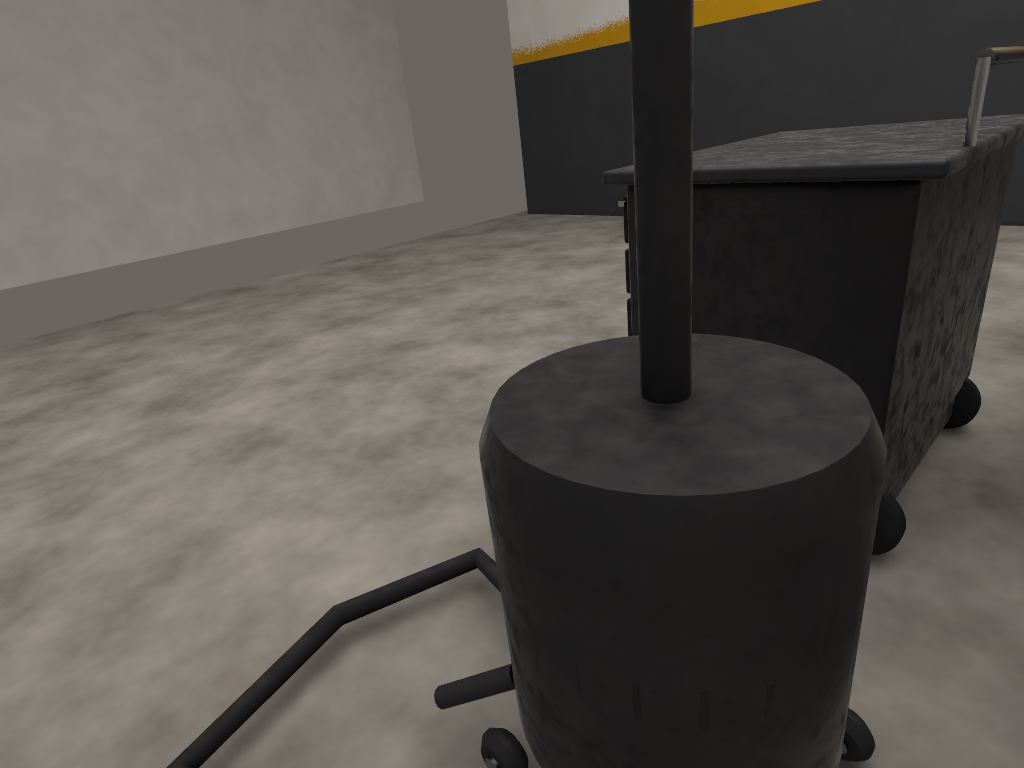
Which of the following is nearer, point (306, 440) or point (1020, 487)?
point (1020, 487)

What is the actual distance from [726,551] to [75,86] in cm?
775.1

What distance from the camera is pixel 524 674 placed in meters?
0.724

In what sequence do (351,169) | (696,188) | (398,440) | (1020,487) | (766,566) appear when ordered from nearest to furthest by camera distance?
(766,566), (696,188), (1020,487), (398,440), (351,169)

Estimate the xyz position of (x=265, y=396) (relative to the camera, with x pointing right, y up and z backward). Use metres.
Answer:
(-1.041, -0.053, -2.555)

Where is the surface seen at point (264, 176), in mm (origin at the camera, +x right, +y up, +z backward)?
(-3045, 2553, -7441)

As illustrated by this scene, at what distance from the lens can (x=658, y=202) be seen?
58.0cm

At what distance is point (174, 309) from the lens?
427.1 cm

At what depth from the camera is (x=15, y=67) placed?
18.588 feet

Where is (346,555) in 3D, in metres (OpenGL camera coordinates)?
(-0.413, -0.428, -1.511)

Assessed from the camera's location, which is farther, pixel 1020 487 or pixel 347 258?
pixel 347 258

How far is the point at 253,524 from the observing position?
1684 mm

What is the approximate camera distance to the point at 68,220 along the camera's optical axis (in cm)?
618.3

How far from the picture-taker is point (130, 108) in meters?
6.350

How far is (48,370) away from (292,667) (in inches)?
120.00

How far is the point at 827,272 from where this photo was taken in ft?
3.578

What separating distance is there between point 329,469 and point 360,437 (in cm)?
20.8

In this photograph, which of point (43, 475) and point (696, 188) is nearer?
point (696, 188)

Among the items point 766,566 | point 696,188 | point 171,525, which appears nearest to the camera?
point 766,566

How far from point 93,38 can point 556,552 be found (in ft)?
25.483

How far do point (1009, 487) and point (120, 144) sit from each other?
7737mm

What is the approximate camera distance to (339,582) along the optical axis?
142.1cm

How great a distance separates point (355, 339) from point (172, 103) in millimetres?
5324
